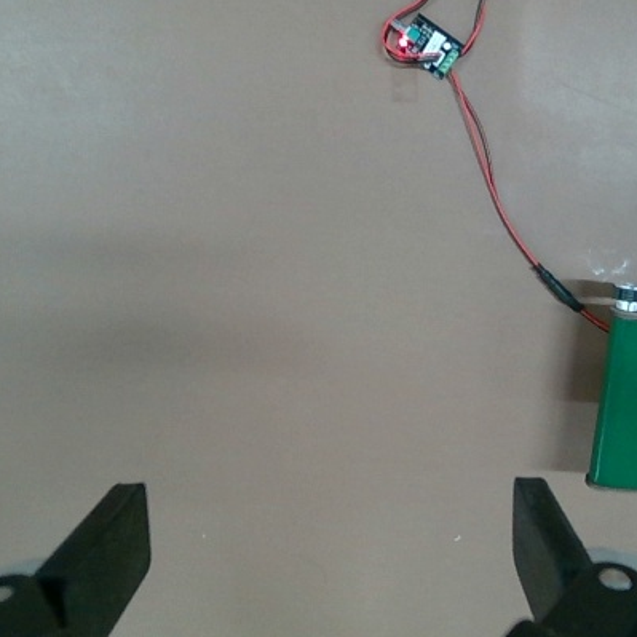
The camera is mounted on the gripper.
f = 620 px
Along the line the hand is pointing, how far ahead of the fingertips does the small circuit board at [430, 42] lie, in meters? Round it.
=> 0.38 m.
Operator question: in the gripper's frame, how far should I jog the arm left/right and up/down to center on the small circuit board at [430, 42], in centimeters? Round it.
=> 6 cm to the right, 22 cm up.
